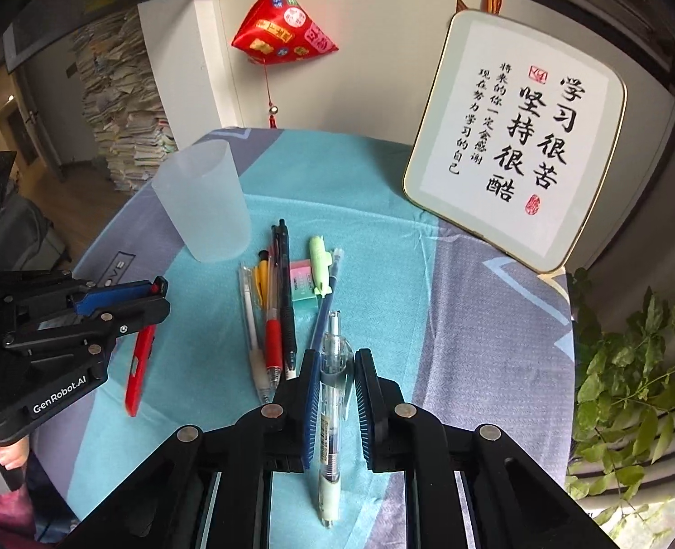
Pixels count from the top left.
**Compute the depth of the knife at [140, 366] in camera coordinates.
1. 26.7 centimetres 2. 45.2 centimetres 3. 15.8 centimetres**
3.

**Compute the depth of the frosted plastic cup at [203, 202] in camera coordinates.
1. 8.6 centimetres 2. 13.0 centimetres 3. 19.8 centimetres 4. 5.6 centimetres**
3.

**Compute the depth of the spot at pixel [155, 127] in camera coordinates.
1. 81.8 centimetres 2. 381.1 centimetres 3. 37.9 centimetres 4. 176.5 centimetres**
1.

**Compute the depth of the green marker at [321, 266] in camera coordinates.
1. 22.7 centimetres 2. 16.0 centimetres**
1.

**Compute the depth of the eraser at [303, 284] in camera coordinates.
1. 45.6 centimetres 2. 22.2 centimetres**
2.

